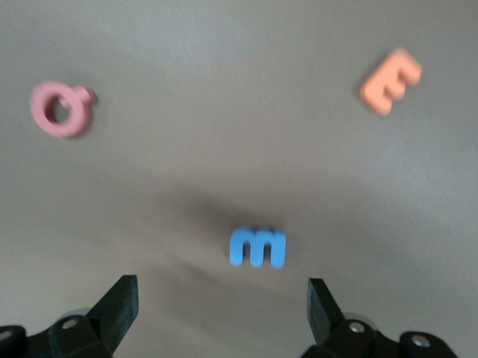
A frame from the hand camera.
Operator: If a spotlight sweeping sideways lit the blue letter @ 258,247 first and then the pink letter @ 60,110, which way was it moving, right or left?
Robot: Left
Operator: If you traced a finger across the picture starting from its left side, would it hit the blue letter @ 258,247 after the pink letter @ 60,110?
Robot: Yes
